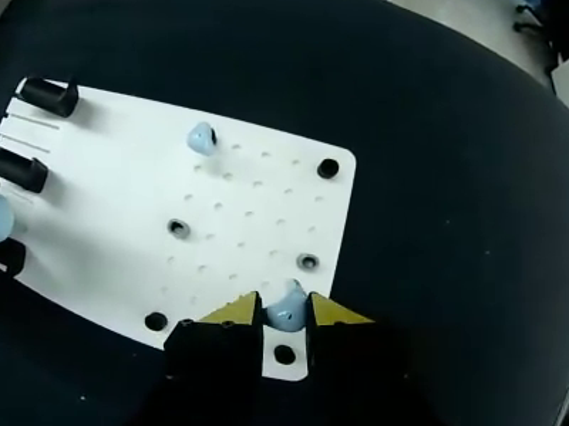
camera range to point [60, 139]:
6.8 inches
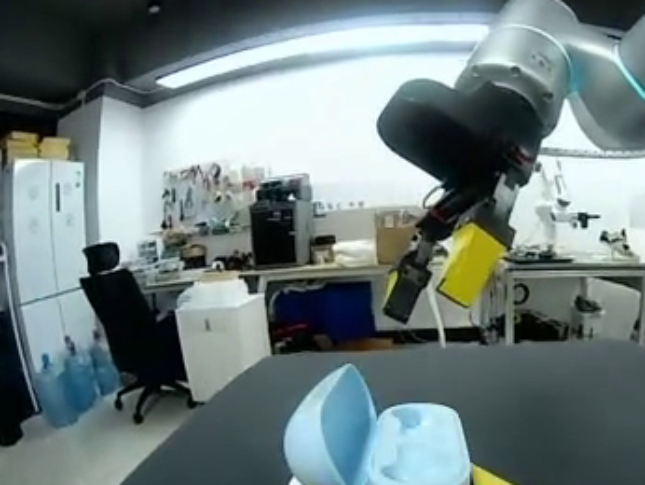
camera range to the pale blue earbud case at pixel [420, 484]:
2.6 inches
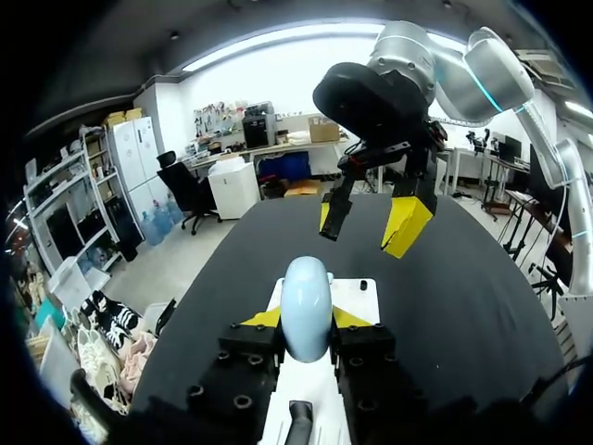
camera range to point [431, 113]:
80.7 inches
